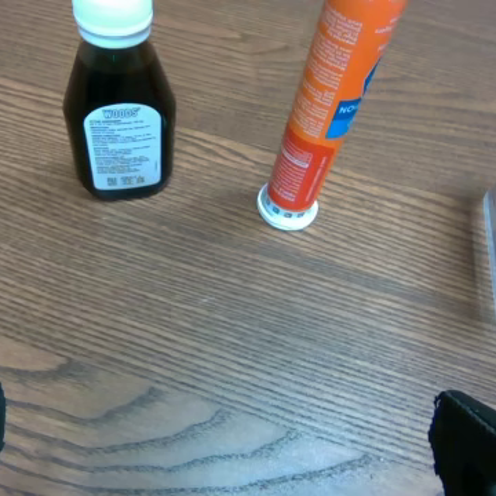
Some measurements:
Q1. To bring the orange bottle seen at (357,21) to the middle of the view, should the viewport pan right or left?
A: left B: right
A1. B: right

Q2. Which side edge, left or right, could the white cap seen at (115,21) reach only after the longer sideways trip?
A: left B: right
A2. B: right

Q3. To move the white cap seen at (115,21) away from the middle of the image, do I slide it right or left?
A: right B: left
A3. B: left

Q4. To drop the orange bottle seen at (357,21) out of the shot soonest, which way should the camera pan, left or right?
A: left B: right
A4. A: left

